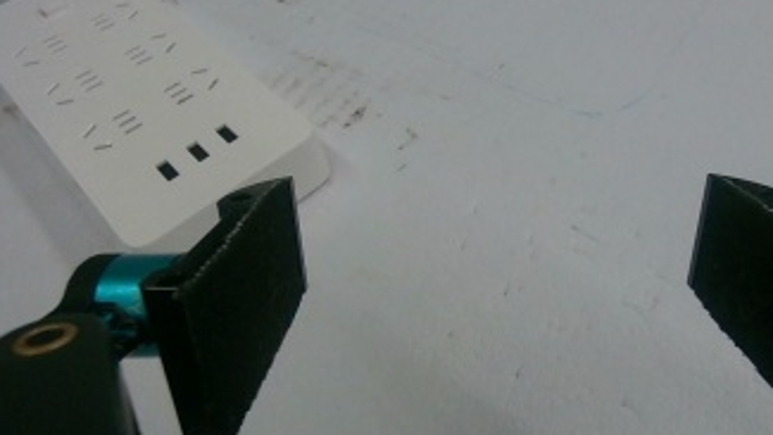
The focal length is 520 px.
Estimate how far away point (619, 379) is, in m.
0.183
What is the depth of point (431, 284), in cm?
20.8
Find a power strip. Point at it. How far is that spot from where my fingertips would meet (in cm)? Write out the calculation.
Where the fingertips would meet: pixel (496, 265), depth: about 11.2 cm
Power strip: pixel (160, 122), depth: about 22.5 cm
Forward = object depth - fingertip depth = 22.5 - 11.2 = 11.3 cm
Right of the fingertips: about -13.8 cm
Down from the fingertips: about -5.6 cm
Distance = sqrt(forward^2 + right^2 + down^2) = sqrt(11.3^2 + (-13.8)^2 + (-5.6)^2) = 18.7 cm
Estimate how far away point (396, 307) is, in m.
0.203
